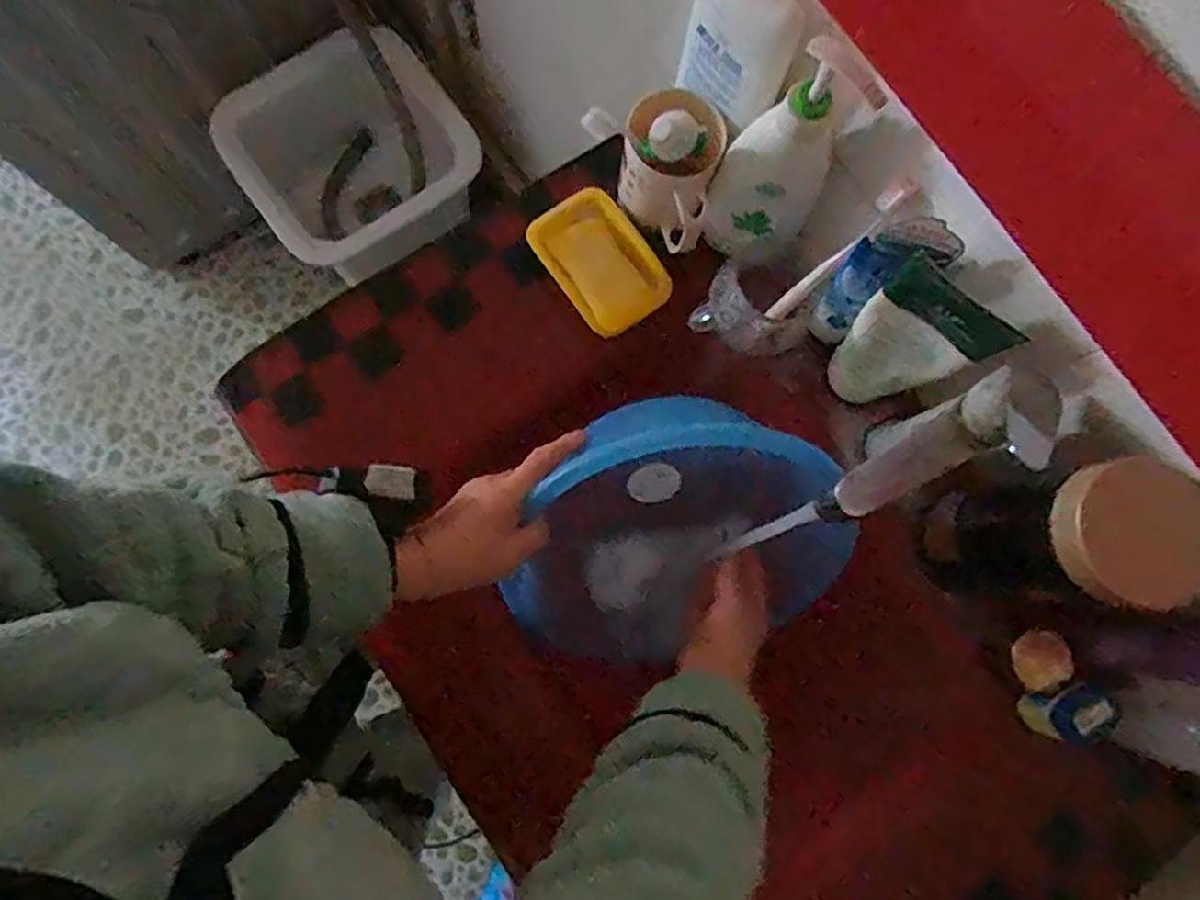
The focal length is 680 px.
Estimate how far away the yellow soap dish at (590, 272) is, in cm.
60.4
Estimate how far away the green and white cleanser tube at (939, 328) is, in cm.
52.6
